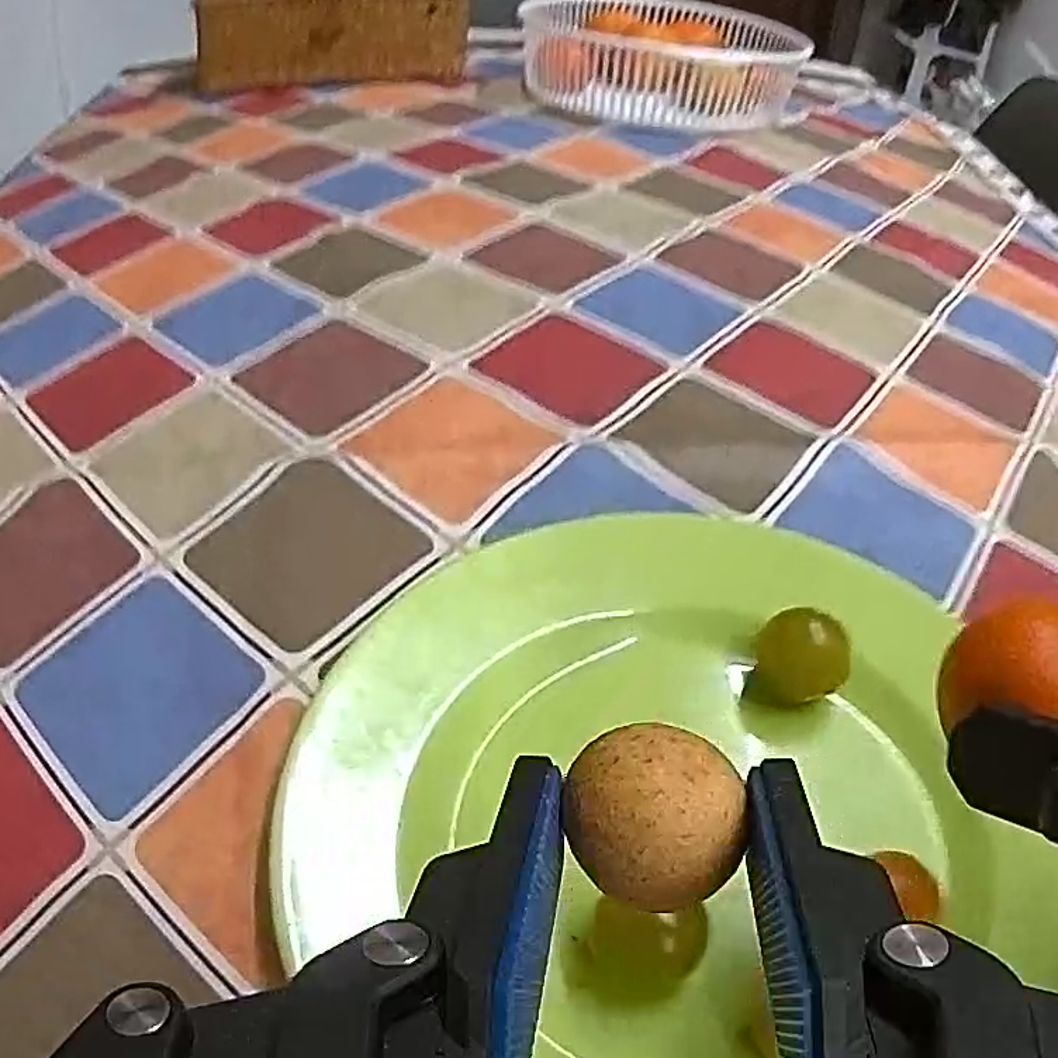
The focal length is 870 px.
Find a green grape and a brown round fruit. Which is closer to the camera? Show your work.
Green grape: pixel (799, 652), depth ~ 24.5 cm
Brown round fruit: pixel (650, 791), depth ~ 11.1 cm
Comparison: 11.1 < 24.5
Closer to the camera: brown round fruit
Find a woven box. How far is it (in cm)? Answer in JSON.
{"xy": [322, 23], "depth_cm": 61.6}
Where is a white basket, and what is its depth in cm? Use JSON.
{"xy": [729, 86], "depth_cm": 65.4}
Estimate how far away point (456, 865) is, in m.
0.099
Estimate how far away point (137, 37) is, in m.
1.311
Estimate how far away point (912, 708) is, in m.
0.254
